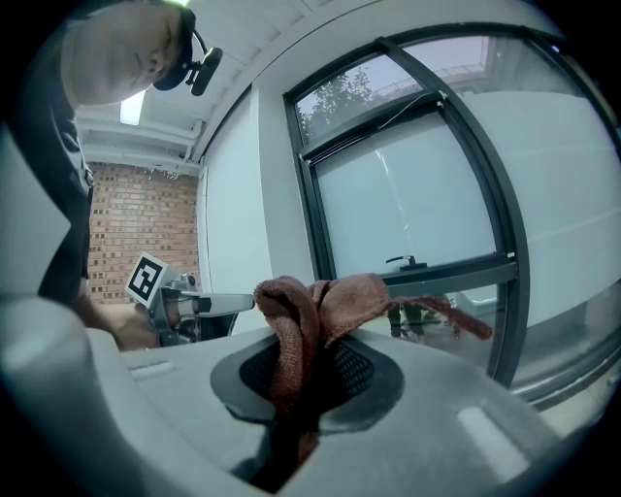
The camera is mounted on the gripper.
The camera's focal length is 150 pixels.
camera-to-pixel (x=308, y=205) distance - 0.791 meters.
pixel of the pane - (x=408, y=203)
